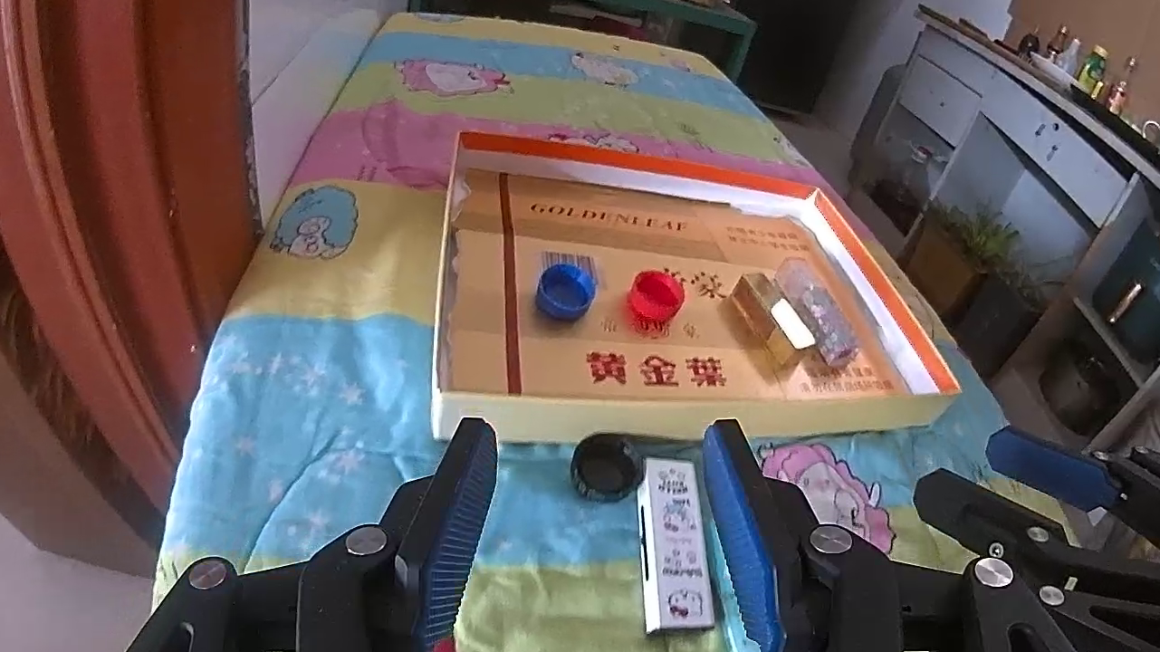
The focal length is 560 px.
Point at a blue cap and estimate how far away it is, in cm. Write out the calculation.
Position in the image: (566, 290)
Edges: (538, 279), (589, 304)
Span in pixels = sqrt((589 - 538)^2 + (304 - 279)^2) = 57 px
Real span: about 3.0 cm
Depth = focal length * real span / span in pixels = 560 * 3.0 / 57 = 29.5 cm
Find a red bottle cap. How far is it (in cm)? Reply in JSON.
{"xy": [656, 293], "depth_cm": 32.1}
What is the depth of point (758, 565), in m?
0.076
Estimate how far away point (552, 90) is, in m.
0.550
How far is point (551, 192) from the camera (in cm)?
38.8
